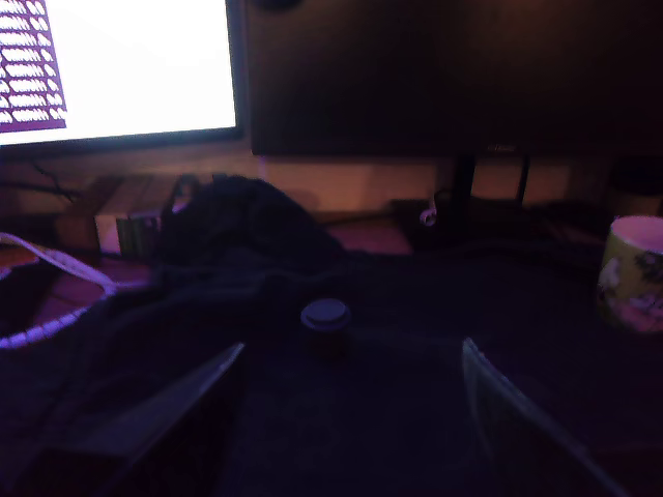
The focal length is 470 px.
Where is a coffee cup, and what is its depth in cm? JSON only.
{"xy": [632, 273], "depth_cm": 37.4}
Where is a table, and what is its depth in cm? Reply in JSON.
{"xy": [394, 415], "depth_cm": 30.0}
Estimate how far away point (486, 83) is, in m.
0.480
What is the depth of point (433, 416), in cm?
30.1
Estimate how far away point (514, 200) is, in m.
0.676
